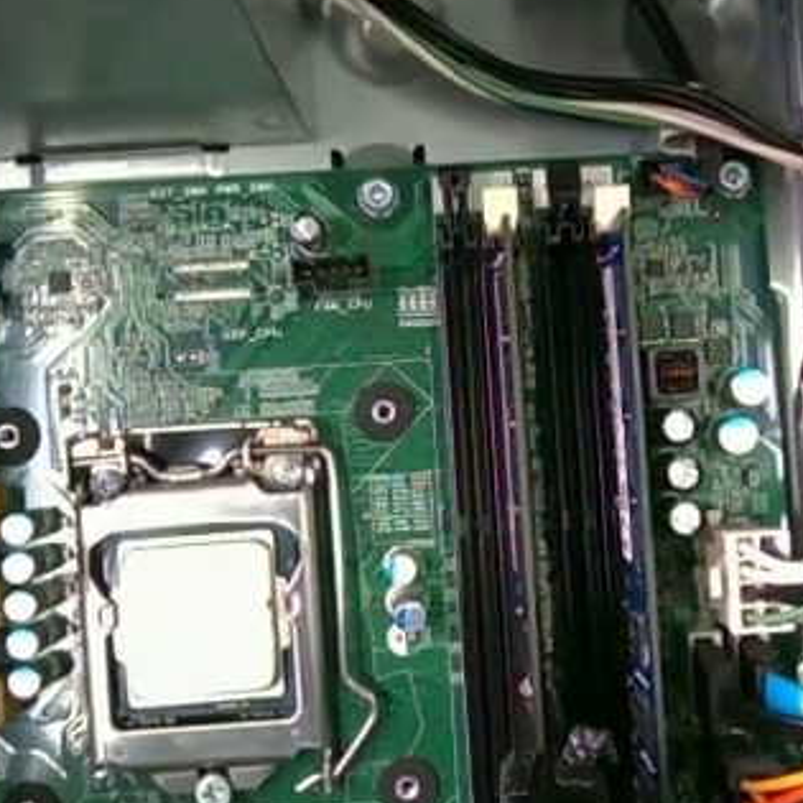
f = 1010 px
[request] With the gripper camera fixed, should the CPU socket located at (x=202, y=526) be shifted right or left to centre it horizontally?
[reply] right
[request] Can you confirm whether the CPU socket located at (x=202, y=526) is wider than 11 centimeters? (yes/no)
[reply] No
